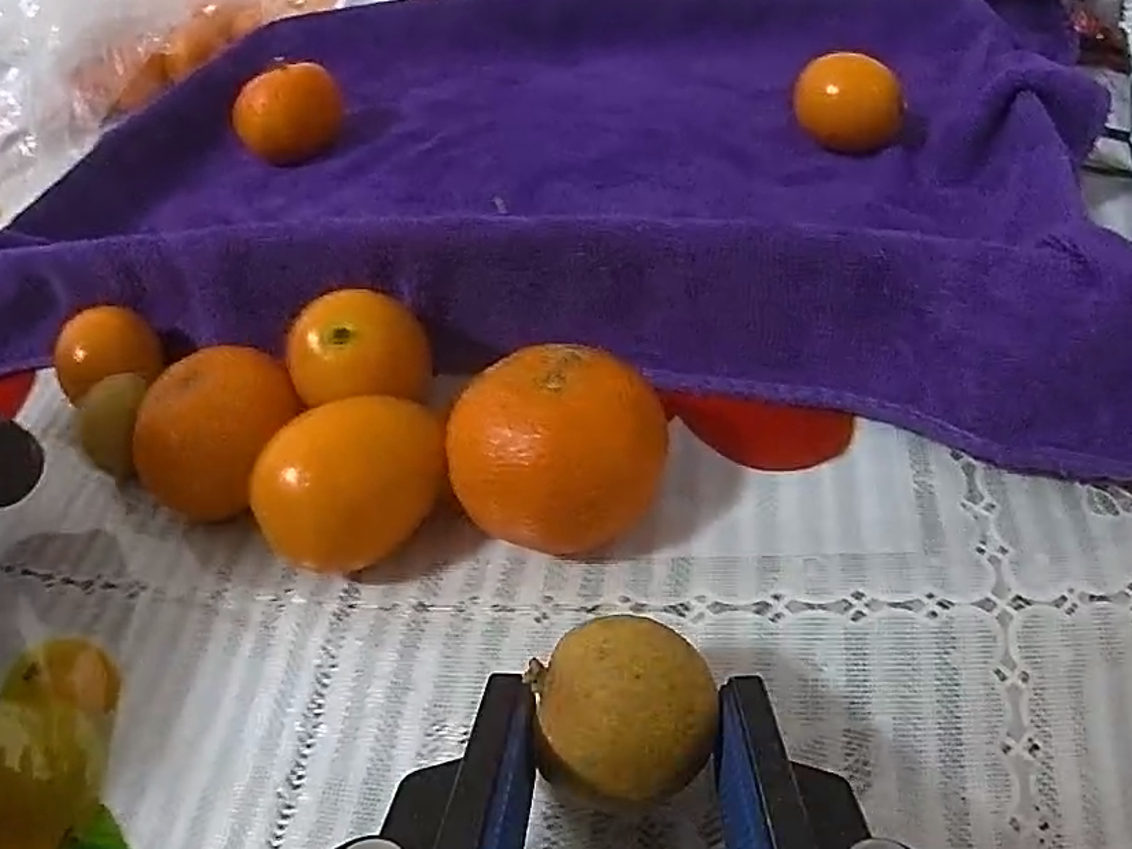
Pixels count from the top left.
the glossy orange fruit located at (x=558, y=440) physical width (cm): 3.9
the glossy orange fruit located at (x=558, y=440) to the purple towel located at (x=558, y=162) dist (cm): 15.0
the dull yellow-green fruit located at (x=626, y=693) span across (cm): 2.4
